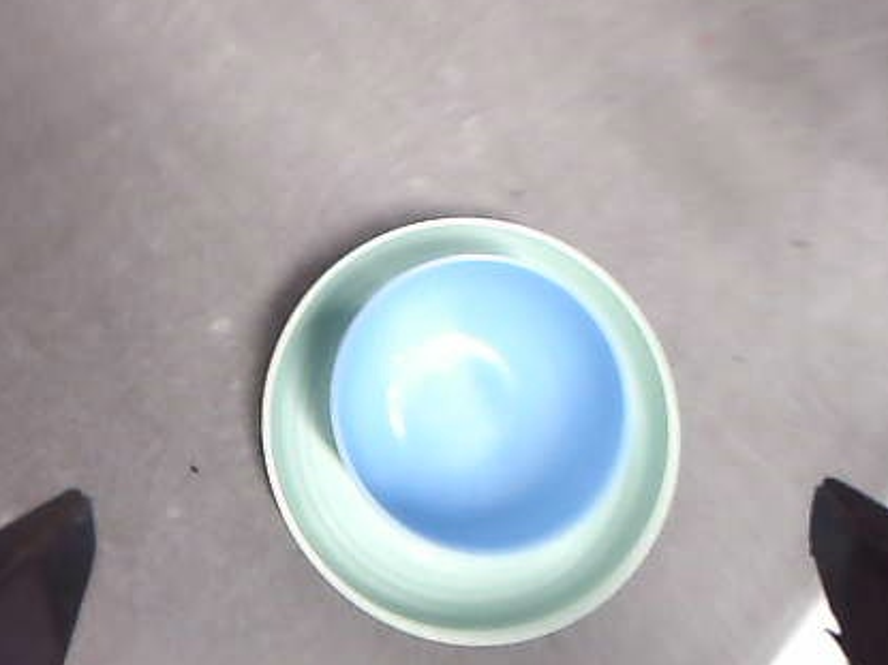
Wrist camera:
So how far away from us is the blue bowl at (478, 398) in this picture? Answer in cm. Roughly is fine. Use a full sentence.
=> The blue bowl at (478, 398) lies at roughly 47 centimeters from the camera.
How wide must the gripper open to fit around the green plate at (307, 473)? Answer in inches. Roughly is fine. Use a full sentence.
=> The real-world width of the green plate at (307, 473) is close to 8 inches.
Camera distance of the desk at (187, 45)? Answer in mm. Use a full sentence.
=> The desk at (187, 45) has a depth from the camera of 506 millimeters.
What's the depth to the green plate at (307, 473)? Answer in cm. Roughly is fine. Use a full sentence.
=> The green plate at (307, 473) is at a depth of 45 centimeters.
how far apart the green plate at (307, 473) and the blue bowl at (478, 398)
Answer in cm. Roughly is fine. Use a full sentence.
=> The direct distance between the green plate at (307, 473) and the blue bowl at (478, 398) works out to 9 centimeters.
